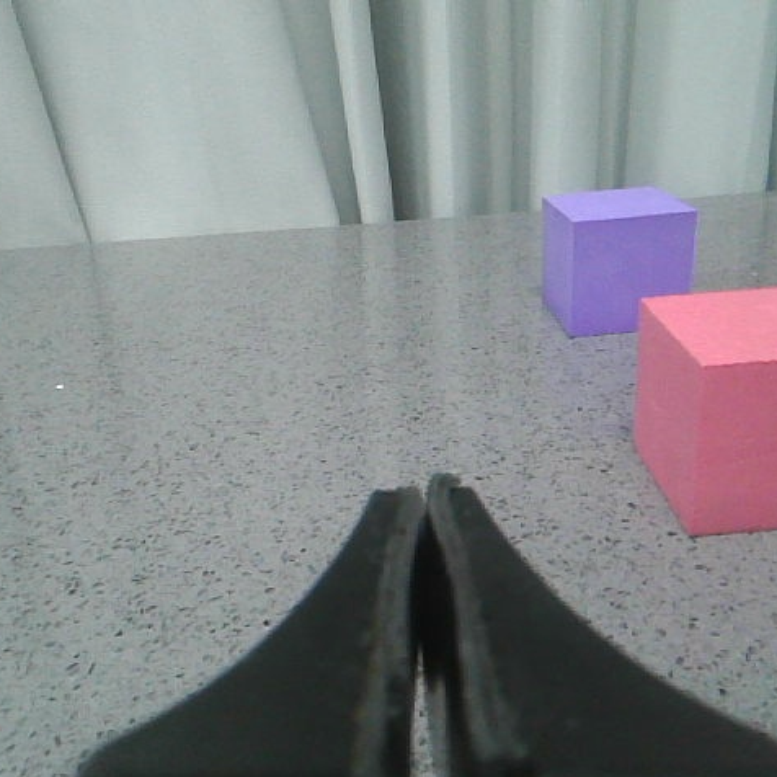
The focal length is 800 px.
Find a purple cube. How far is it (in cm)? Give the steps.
Position in the image: (617, 245)
Edges: (544, 261), (692, 261)
Apparent span = 692 − 544 = 148 px
Physical span ≈ 7.6 cm
Depth = focal length × physical span ÷ apparent span = 800 × 7.6 ÷ 148 = 41.1 cm
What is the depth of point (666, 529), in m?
0.254
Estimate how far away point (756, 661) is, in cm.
20.3
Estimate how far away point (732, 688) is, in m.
0.196
